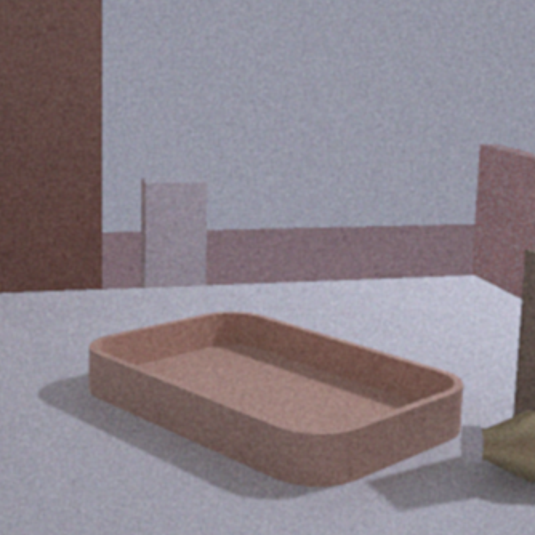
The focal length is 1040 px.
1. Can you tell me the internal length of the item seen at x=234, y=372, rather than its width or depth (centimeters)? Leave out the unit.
32.0
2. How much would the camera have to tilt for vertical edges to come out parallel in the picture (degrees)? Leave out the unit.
13
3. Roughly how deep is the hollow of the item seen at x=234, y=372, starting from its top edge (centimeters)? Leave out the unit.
3.6
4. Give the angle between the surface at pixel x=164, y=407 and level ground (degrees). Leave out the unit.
90
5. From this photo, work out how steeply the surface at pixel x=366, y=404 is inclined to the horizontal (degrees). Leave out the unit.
0
